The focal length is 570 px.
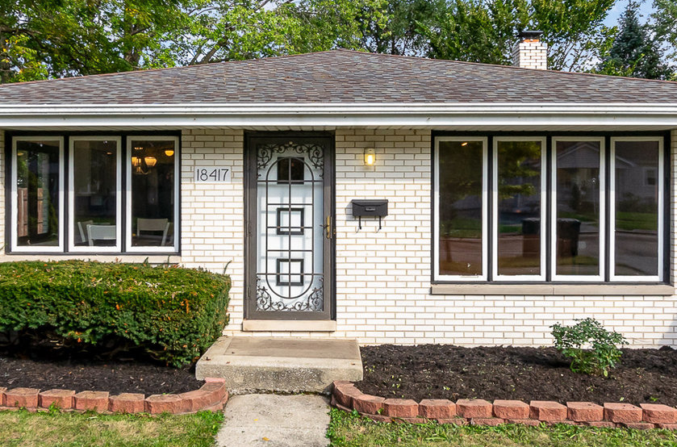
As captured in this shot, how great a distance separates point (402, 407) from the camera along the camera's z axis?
15.7 ft

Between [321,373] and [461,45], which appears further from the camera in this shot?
[461,45]

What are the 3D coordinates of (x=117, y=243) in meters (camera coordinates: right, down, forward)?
(-2.63, 0.23, 6.63)

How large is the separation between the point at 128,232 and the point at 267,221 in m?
1.65

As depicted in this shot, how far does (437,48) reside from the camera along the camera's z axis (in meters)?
28.4

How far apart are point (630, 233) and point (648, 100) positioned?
4.90 ft

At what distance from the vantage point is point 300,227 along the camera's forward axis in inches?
262

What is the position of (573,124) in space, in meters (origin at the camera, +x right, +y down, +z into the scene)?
(2.43, -1.03, 6.01)

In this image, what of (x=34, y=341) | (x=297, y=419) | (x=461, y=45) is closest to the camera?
(x=297, y=419)

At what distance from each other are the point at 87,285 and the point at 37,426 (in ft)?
4.45

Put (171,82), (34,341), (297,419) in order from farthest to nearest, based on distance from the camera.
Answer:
(171,82), (34,341), (297,419)

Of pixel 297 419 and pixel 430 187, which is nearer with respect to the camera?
pixel 297 419

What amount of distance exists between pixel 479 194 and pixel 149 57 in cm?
1307

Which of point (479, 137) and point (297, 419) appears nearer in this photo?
point (297, 419)

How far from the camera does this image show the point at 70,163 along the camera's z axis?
659 centimetres

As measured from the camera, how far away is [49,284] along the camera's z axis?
537cm

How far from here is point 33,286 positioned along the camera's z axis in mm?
5344

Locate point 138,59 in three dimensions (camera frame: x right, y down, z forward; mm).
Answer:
(-5902, -4827, 16446)

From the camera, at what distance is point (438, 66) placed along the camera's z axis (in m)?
8.34

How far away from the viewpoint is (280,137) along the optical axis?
658 cm

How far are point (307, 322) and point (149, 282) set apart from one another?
188 cm

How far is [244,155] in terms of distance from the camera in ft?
21.5

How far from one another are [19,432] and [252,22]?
14308 millimetres
